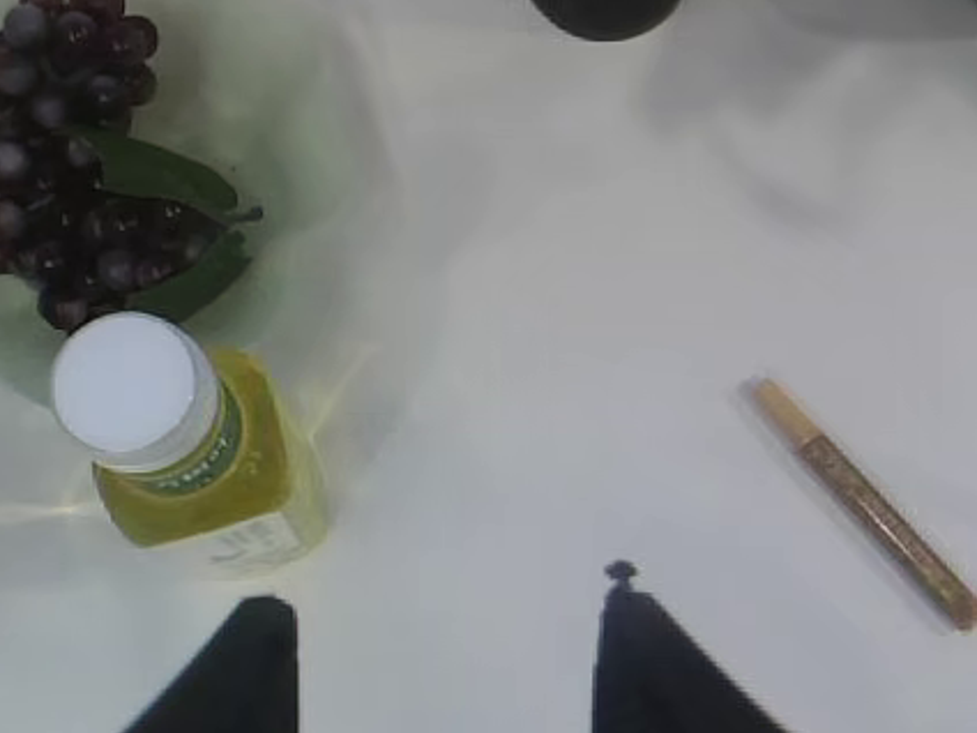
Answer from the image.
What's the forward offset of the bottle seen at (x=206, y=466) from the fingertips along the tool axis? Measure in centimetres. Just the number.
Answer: 19.4
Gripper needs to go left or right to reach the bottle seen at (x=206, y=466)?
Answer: left
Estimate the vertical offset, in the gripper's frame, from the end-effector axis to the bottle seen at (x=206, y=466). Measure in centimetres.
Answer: down: 6.9
